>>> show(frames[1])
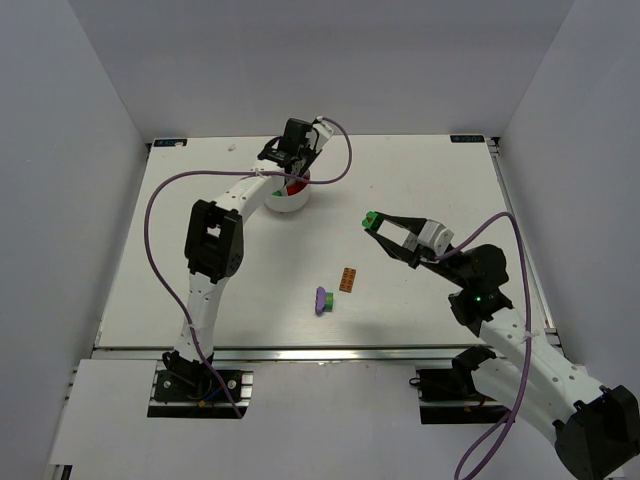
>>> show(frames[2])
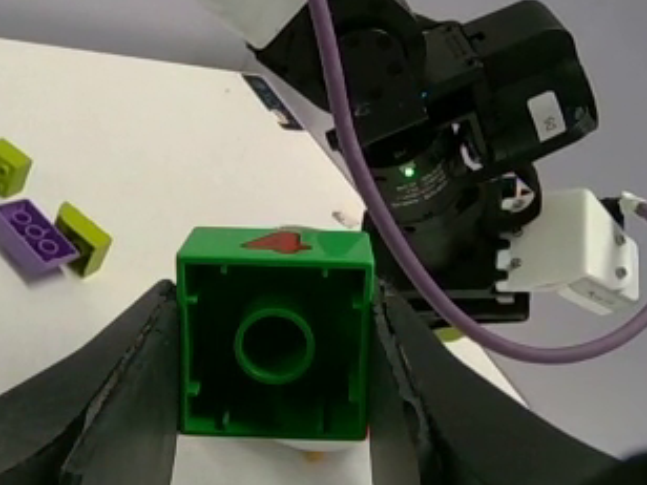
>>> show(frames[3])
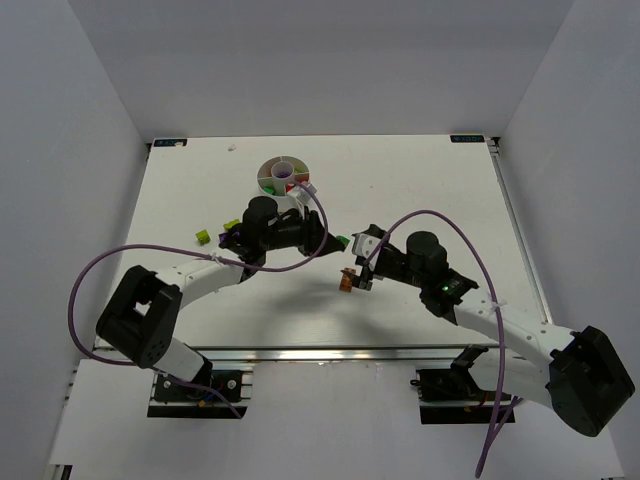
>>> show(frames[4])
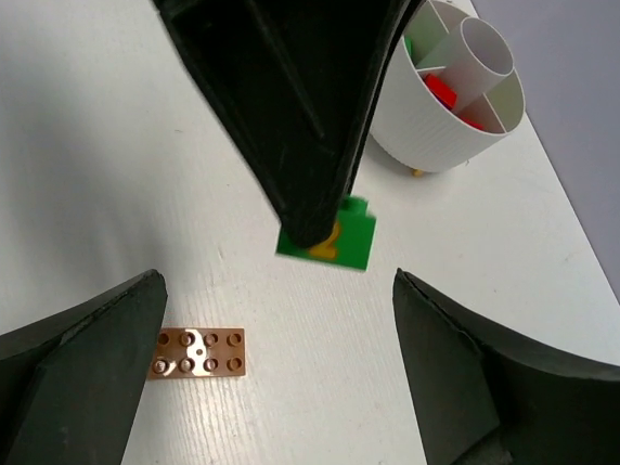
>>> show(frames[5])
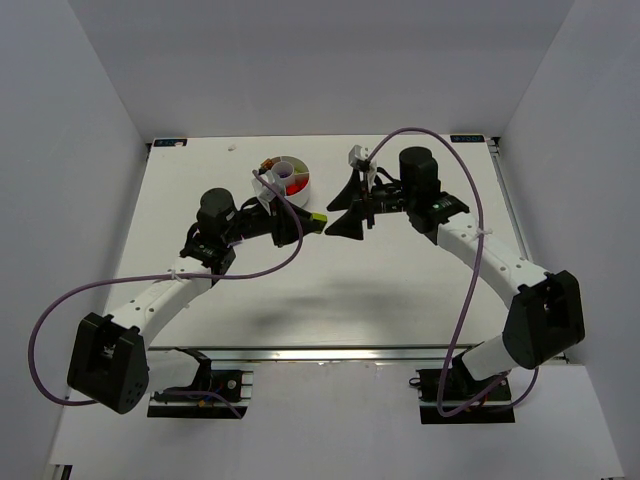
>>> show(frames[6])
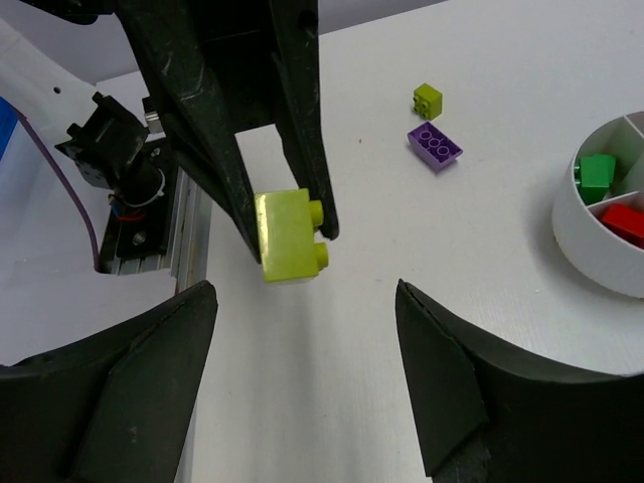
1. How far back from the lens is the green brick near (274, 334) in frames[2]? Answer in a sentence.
From where the picture was taken, the green brick near (274, 334) in frames[2] is about 5.4 inches away.
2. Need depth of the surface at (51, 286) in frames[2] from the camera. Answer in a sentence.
In camera coordinates, the surface at (51, 286) in frames[2] has a depth of 22.8 inches.
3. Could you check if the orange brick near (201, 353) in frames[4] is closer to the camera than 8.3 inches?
No.
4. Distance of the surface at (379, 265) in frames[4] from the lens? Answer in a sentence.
Along the camera's viewing axis, the surface at (379, 265) in frames[4] is 15.0 inches out.
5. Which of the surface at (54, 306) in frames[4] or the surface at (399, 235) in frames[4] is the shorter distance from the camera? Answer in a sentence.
Depth-wise, of the surface at (54, 306) in frames[4] and the surface at (399, 235) in frames[4], the nearer is the surface at (54, 306) in frames[4].
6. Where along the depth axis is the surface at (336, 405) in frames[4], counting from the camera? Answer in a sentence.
The picture puts the surface at (336, 405) in frames[4] at a depth of 12.4 inches.
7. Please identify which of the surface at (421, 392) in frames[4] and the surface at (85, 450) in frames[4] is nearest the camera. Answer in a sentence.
Between the surface at (85, 450) in frames[4] and the surface at (421, 392) in frames[4], the nearer to the camera turns out to be the surface at (85, 450) in frames[4].
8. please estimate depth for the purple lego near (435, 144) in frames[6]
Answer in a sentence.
The range from the camera to the purple lego near (435, 144) in frames[6] is 18.4 inches.
